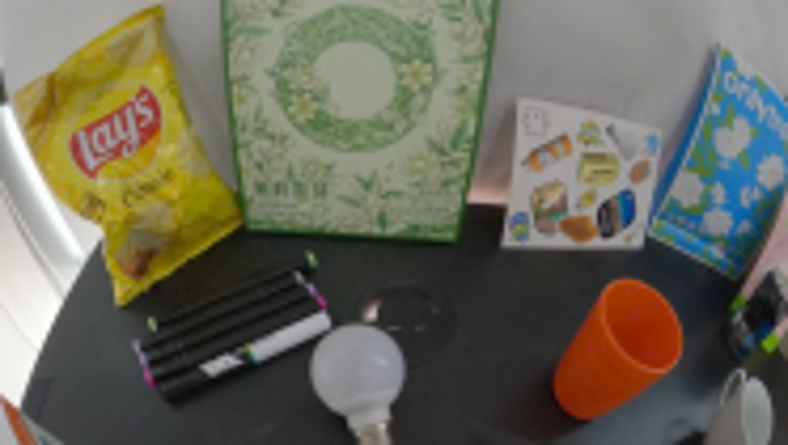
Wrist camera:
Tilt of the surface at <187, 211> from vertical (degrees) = 2
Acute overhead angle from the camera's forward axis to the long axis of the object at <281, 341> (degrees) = 50
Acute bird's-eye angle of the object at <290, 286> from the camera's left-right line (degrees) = 35
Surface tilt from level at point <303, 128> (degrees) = 83
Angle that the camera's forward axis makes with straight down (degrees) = 50
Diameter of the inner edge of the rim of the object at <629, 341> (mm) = 69
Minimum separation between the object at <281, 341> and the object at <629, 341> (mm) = 168
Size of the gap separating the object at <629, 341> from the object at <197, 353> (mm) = 178
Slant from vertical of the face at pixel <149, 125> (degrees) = 34
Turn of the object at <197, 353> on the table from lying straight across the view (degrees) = 34
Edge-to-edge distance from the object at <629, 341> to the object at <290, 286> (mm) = 198
